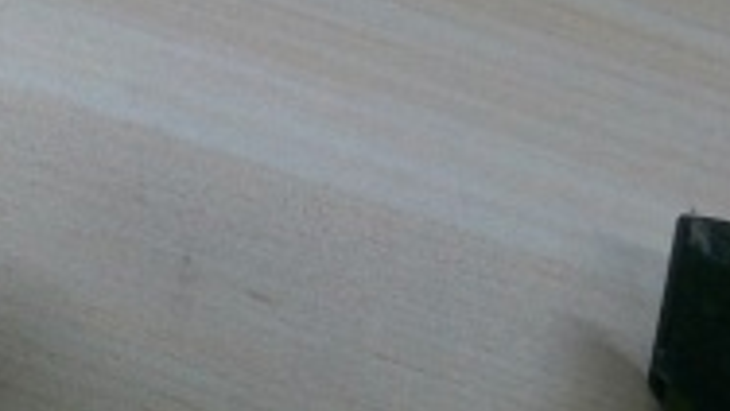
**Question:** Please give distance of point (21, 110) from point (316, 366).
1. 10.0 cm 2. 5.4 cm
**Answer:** 2

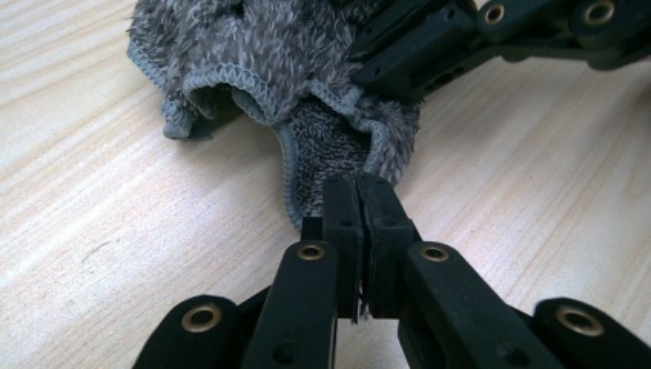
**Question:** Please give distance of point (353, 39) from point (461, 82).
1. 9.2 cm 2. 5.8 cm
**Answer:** 2

